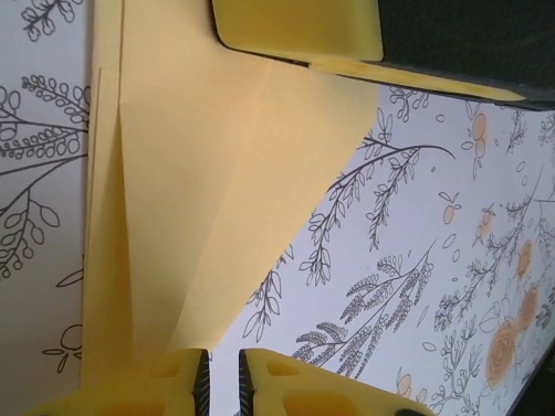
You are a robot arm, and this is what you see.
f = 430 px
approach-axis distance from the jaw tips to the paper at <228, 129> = 33mm
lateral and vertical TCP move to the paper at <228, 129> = right 1mm / up 44mm
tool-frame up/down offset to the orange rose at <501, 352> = down 109mm
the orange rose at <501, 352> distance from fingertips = 227mm
